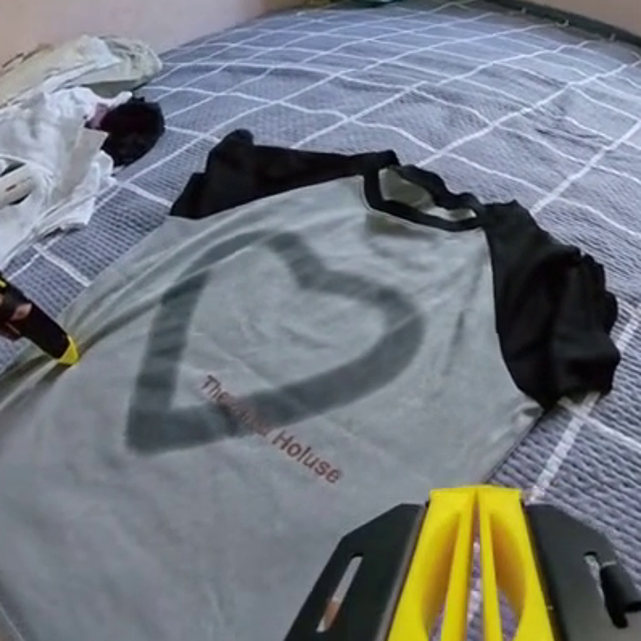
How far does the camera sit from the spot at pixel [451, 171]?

70.1cm

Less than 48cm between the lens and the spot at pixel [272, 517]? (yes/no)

Yes

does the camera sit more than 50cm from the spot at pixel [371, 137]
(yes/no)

Yes

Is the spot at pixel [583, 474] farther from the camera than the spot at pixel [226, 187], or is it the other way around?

The spot at pixel [226, 187]

